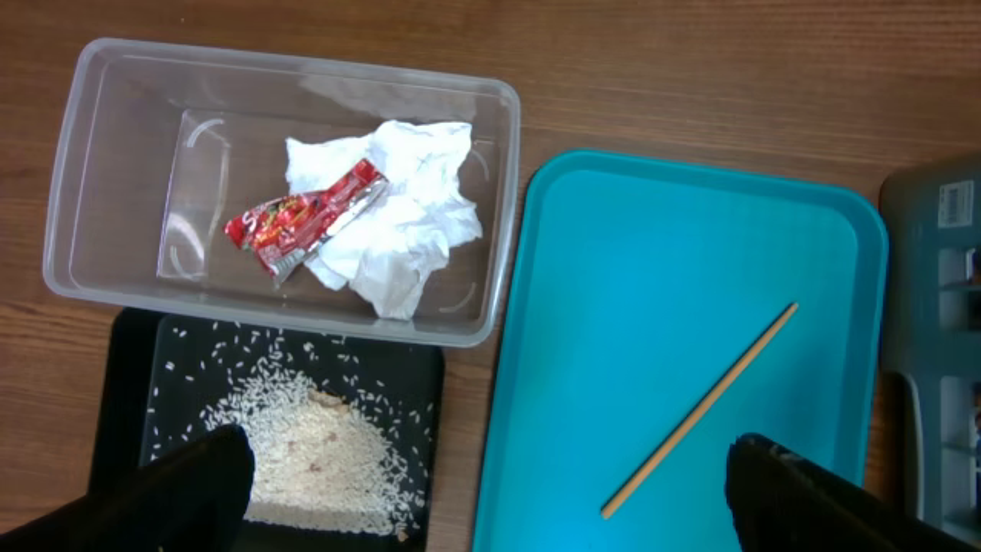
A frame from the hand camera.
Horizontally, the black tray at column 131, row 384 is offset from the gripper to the left.
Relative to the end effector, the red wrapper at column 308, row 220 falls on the left.
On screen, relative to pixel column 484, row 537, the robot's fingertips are higher.
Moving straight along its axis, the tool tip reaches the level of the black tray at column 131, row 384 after 26.1 cm.
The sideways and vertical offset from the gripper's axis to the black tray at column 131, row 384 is 30.3 cm to the left and 19.0 cm down.
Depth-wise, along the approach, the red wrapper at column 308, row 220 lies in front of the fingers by 31.1 cm.
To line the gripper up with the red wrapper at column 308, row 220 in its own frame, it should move 14.9 cm to the left and 6.3 cm down.
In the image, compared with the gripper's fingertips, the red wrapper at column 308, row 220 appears higher.
